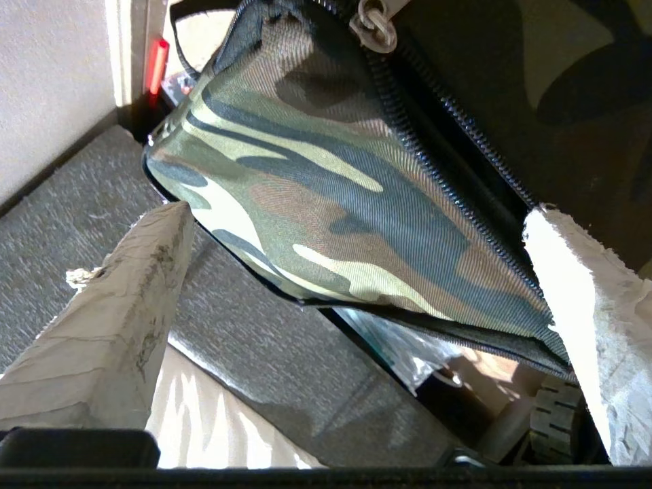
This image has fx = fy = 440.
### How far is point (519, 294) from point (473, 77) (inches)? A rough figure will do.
3 in

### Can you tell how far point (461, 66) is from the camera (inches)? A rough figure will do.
4 in

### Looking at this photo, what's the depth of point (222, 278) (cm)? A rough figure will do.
78 cm

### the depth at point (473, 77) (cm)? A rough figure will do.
11 cm

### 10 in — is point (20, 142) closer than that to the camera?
no

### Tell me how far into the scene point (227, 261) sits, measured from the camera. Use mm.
780 mm

